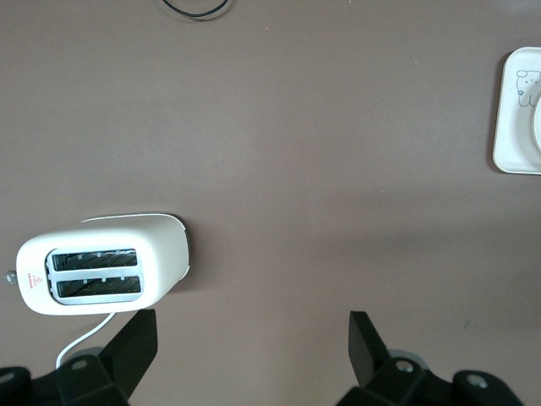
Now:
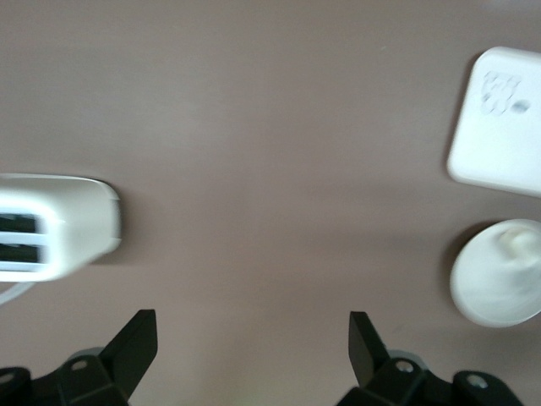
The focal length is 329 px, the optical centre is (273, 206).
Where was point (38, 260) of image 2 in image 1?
[134, 290]
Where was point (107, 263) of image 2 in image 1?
[182, 290]
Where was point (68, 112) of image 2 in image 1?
[138, 157]
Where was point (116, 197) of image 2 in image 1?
[185, 228]
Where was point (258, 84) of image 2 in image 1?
[305, 109]
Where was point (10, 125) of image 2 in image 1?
[89, 174]
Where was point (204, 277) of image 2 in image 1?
[272, 293]
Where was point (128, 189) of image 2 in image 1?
[196, 219]
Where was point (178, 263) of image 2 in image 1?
[247, 283]
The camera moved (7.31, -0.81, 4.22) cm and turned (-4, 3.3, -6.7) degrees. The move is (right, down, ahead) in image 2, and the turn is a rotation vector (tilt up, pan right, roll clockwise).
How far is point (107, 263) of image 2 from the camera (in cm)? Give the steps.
In image 1: (182, 290)
Lens distortion: small
With the camera's turn undone = (182, 290) rotated by (4, -3.3, 6.7) degrees = (155, 255)
Parallax in x = 155 - 107 = 48 px
Pixels from centre = 155 - 273 = -118 px
Depth = (focal length × move right - pixels from centre × move ahead) / parallax = (329 × 7.31 - (-118) × 4.22) / 48 = (2404.99 - (-497.96)) / 48 = 2902.95 / 48 = 60.5 cm
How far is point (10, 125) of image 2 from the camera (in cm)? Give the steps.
In image 1: (89, 174)
Lens distortion: small
With the camera's turn undone = (89, 174) rotated by (4, -3.3, 6.7) degrees = (68, 126)
Parallax in x = 68 - 10 = 58 px
Pixels from centre = 68 - 273 = -205 px
Depth = (focal length × move right - pixels from centre × move ahead) / parallax = (329 × 7.31 - (-205) × 4.22) / 58 = (2404.99 - (-865.1)) / 58 = 3270.09 / 58 = 56.4 cm
